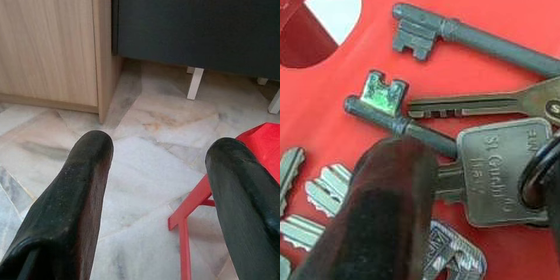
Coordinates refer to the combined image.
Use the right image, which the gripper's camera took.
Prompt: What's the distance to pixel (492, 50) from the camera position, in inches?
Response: The camera is 4.8in from pixel (492, 50).

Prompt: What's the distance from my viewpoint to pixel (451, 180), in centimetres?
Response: Roughly 11.1cm from the viewpoint.

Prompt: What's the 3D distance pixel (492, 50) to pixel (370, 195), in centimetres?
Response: 6.4cm

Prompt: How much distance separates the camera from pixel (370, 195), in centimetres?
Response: 7.2cm.

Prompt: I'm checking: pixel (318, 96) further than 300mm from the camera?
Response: nope

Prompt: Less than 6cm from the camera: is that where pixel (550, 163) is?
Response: nope

